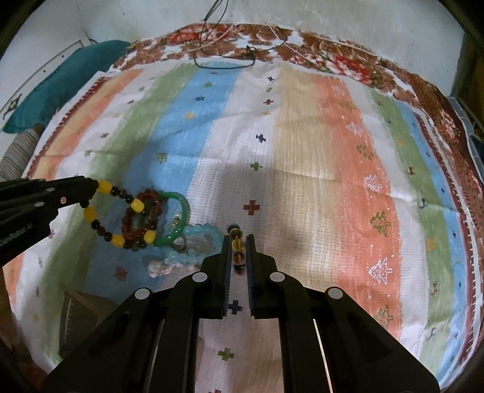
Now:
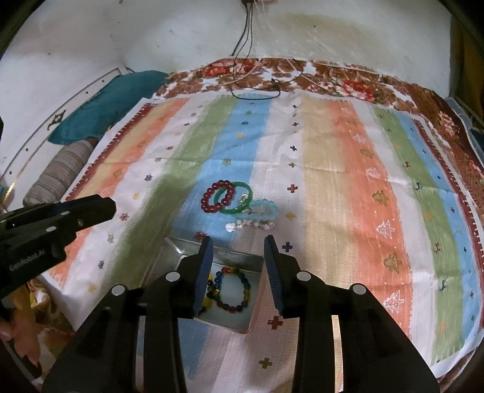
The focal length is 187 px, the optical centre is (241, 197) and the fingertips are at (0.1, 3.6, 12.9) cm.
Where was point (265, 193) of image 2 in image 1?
[208, 214]
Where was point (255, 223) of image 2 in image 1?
[190, 267]
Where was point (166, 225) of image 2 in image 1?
[84, 255]
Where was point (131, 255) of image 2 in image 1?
[56, 289]
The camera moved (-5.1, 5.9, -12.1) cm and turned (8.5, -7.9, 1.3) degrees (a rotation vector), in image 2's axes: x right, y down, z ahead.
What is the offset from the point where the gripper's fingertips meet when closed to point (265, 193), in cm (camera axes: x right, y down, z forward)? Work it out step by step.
Match in image 1: (208, 214)
Lens distortion: small
With the camera's turn undone = (208, 214) rotated by (-8.5, 7.9, -1.3) degrees = (234, 243)
Shift in y = 243 − 193 = 50 px
Pixels from centre = 243 − 197 = 46 px
Depth = (focal length × move down − pixels from centre × move ahead) / shift = (187 × 5.9 − 46 × (-12.1)) / 50 = (1103.3 − (-556.6)) / 50 = 1659.9 / 50 = 33.2 cm
Right of the camera = (x − centre x) × depth / focal length = (265 − 241) × 33.2 / 187 = 4.3 cm
Down from the camera = (y − centre y) × depth / focal length = (193 − 197) × 33.2 / 187 = -0.7 cm
From the fingertips = (right, down, depth) − fingertips = (4.3, -0.7, 33.2) − (0.1, 3.6, 12.9) = (4.2, -4.3, 20.3) cm
Between the fingers? no
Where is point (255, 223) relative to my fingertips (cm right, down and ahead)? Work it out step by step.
Match in image 1: (190, 267)
Lens distortion: small
With the camera's turn undone = (190, 267) rotated by (-8.5, 7.9, -1.3) degrees = (216, 299)
Shift in y = 299 − 223 = 76 px
Pixels from centre = 299 − 197 = 102 px
Depth = (focal length × move down − pixels from centre × move ahead) / shift = (187 × 5.9 − 102 × (-12.1)) / 76 = (1103.3 − (-1234.2)) / 76 = 2337.5 / 76 = 30.8 cm
Right of the camera = (x − centre x) × depth / focal length = (255 − 241) × 30.8 / 187 = 2.3 cm
Down from the camera = (y − centre y) × depth / focal length = (223 − 197) × 30.8 / 187 = 4.3 cm
From the fingertips = (right, down, depth) − fingertips = (2.3, 4.3, 30.8) − (0.1, 3.6, 12.9) = (2.2, 0.7, 17.9) cm
Between the fingers? no
